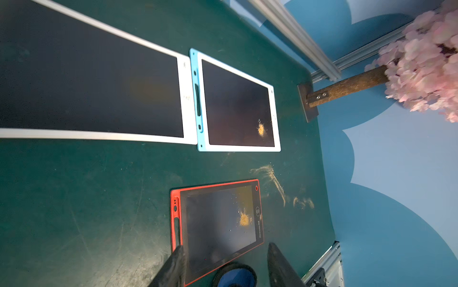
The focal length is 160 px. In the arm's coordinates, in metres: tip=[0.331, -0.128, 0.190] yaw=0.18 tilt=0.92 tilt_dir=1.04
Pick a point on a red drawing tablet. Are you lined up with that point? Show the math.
Red drawing tablet: at (217, 212)
Going straight down, the gripper lands at: (145, 209)
Gap right in the picture ≈ 0.125 m
Gap up in the picture ≈ -0.018 m
Picture right, in the arm's axes = (cos(yaw), sin(yaw)) = (cos(0.18), sin(0.18)) = (0.984, 0.179)
Picture up, in the arm's axes = (-sin(yaw), cos(yaw)) = (-0.179, 0.984)
Move = gap right × picture right + gap up × picture up = 0.125 × (0.984, 0.179) + (-0.018) × (-0.179, 0.984) = (0.126, 0.005) m
Target = tip + move = (0.331, -0.128) + (0.126, 0.005) = (0.457, -0.123) m
Distance to move = √(0.126² + 0.005²) = 0.126 m
Lined up (within 0.02 m)? 0.126 ≥ 0.02, so no
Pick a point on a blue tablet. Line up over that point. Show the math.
Blue tablet: at (234, 100)
Going straight down, the gripper lands at: (145, 209)
Gap right in the picture ≈ 0.166 m
Gap up in the picture ≈ 0.206 m
Picture right, in the arm's axes = (cos(yaw), sin(yaw)) = (cos(0.18), sin(0.18)) = (0.984, 0.179)
Picture up, in the arm's axes = (-sin(yaw), cos(yaw)) = (-0.179, 0.984)
Move = gap right × picture right + gap up × picture up = 0.166 × (0.984, 0.179) + 0.206 × (-0.179, 0.984) = (0.126, 0.232) m
Target = tip + move = (0.331, -0.128) + (0.126, 0.232) = (0.457, 0.104) m
Distance to move = √(0.126² + 0.232²) = 0.264 m
Already lined up (within 0.02 m)? 0.264 ≥ 0.02, so no
